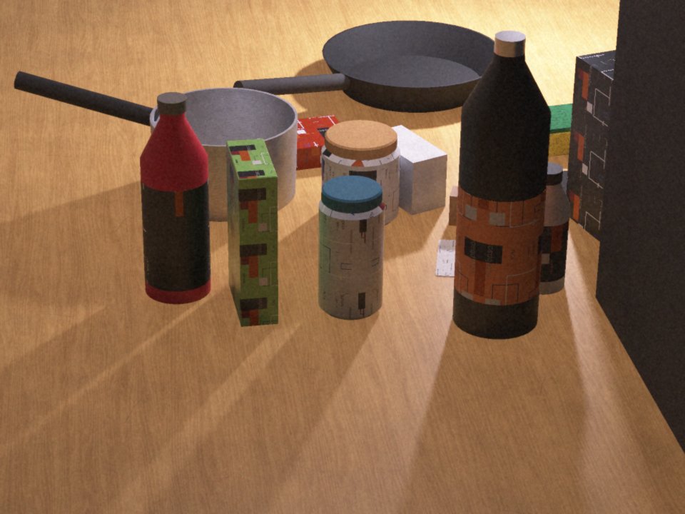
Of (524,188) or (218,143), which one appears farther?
(218,143)

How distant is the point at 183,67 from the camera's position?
8.487ft

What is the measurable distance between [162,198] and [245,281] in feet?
0.393

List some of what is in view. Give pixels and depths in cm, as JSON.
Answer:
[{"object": "box", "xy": [252, 232], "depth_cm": 191.4}, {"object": "bottle", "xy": [501, 197], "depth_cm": 187.1}]

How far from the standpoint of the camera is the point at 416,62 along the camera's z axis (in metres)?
2.601

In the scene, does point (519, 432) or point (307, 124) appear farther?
point (307, 124)

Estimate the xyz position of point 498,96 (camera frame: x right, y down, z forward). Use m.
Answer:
(0.150, -0.154, 1.840)

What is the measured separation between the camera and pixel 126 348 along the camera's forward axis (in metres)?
1.923

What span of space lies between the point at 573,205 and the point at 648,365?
365 millimetres

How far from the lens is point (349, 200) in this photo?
1912mm

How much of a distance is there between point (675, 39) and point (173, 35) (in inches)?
44.14

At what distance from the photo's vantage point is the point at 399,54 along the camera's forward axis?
2.623 metres

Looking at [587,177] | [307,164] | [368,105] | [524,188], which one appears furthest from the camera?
[368,105]

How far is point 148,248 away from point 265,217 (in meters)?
0.149

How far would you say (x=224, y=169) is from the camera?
214.3 cm

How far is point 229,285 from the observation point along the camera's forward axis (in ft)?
6.686

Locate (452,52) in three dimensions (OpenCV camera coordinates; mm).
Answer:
(150, -278, 2608)

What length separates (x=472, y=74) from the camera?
256.5 cm
